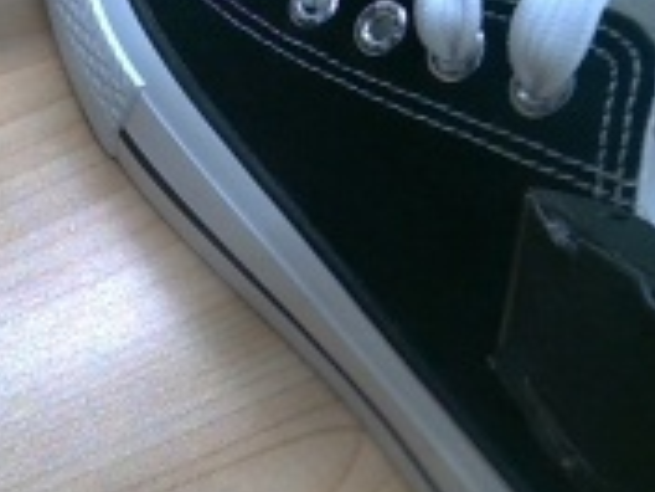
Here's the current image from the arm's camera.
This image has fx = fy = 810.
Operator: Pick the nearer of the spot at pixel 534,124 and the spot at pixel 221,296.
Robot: The spot at pixel 534,124.
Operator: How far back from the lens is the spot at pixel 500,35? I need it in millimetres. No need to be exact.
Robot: Approximately 149 millimeters.
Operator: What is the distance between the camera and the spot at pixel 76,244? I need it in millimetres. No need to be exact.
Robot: Approximately 170 millimeters.
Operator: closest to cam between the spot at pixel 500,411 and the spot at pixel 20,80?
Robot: The spot at pixel 500,411.
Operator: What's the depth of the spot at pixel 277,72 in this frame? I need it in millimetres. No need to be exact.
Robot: Approximately 166 millimeters.
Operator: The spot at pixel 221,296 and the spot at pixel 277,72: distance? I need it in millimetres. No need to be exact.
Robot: Approximately 50 millimeters.
